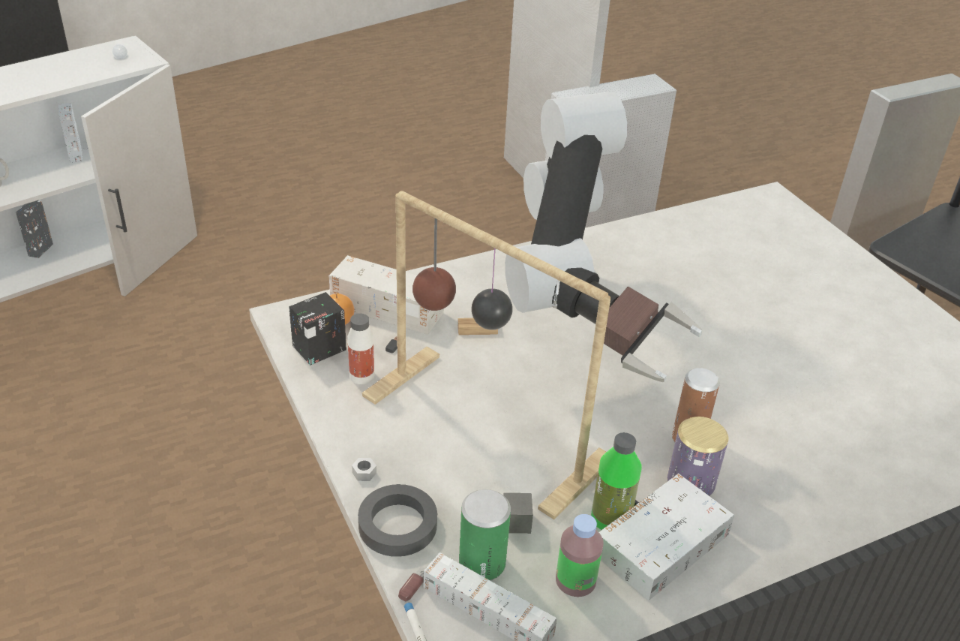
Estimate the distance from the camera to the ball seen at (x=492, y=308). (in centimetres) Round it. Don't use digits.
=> One hundred forty-five centimetres.
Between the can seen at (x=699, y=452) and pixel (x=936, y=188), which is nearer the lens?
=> The can seen at (x=699, y=452).
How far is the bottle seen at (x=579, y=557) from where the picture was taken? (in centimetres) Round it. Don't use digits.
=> One hundred thirty-four centimetres.
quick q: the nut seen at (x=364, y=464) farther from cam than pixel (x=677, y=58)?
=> No.
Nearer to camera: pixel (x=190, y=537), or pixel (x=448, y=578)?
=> Pixel (x=448, y=578).
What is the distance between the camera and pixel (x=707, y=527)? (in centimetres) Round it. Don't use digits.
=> One hundred forty-four centimetres.
